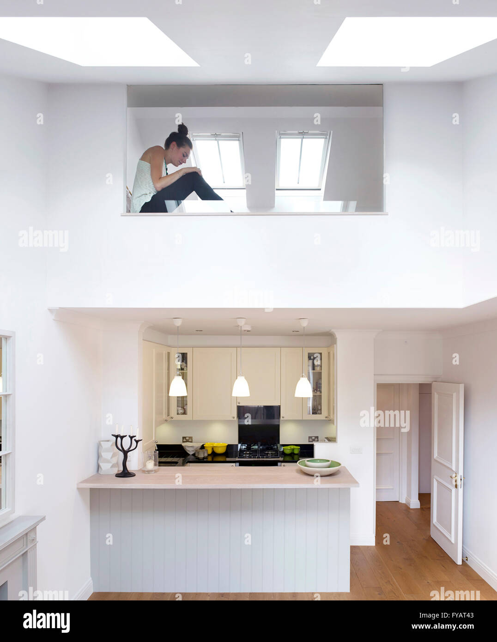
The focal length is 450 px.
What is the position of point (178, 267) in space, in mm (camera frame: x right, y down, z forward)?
(-484, -371, 3145)

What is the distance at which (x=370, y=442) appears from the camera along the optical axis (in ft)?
16.6

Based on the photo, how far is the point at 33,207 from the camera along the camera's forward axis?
2.96 meters

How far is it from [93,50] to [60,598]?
3615mm

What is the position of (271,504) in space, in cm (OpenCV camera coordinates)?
(21, 166, 410)

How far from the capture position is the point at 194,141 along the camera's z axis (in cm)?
322

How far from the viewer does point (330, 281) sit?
3125 mm

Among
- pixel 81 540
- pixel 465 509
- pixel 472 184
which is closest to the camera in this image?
pixel 472 184

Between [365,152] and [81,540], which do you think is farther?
[81,540]

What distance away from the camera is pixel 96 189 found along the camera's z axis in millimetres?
3154

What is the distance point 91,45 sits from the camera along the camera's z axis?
268cm

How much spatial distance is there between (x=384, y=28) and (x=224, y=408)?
4733mm

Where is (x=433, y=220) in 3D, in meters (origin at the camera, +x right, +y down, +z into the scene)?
(1.28, -0.70, 3.12)

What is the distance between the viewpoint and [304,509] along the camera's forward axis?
4.08 meters

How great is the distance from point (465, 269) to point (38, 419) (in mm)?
3007

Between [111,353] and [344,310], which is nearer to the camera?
[344,310]

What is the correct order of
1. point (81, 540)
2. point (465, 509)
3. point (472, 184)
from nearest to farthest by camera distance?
point (472, 184), point (81, 540), point (465, 509)

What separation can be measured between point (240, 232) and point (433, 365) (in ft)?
11.4

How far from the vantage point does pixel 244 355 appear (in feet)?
20.2

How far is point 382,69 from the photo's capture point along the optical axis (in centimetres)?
288

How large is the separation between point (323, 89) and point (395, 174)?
0.78 meters

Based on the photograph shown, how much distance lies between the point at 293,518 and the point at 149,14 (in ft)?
12.7

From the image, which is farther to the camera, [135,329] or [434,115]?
[135,329]
